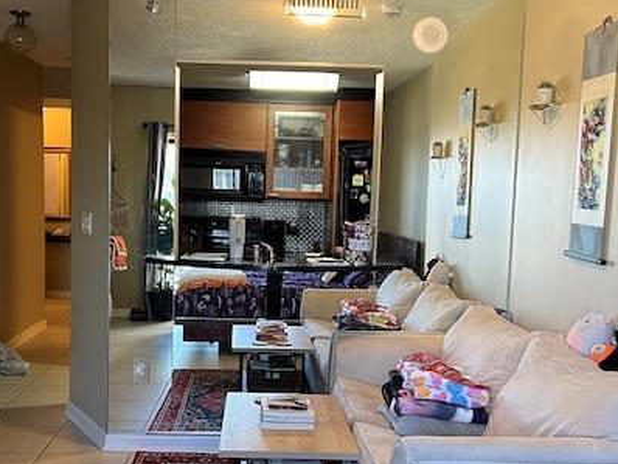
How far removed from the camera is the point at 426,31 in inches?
157

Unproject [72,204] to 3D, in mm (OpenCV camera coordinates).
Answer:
(-1357, -160, 4259)

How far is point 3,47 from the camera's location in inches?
223

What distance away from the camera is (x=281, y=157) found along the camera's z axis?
396 centimetres

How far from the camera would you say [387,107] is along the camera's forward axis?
395cm

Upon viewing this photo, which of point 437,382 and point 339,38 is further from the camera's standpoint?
point 339,38

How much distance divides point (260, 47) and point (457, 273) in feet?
5.23

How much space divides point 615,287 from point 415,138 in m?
1.52

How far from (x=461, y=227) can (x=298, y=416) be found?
1.79 metres

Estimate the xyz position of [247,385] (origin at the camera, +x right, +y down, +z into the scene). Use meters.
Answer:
(-0.32, 0.81, 3.91)

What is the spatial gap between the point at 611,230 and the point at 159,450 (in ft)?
7.91

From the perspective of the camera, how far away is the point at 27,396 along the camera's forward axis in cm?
476

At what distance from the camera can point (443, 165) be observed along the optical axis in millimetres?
4128

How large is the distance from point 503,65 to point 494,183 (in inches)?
23.8

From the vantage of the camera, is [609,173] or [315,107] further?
[315,107]

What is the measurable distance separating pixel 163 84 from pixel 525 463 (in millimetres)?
2592

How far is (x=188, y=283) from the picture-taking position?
395 centimetres

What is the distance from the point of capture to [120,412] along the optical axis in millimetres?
3878

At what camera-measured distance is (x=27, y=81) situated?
6.25 m

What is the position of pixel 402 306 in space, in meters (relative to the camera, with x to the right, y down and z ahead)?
(0.51, 0.40, 4.08)

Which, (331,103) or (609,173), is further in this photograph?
(331,103)
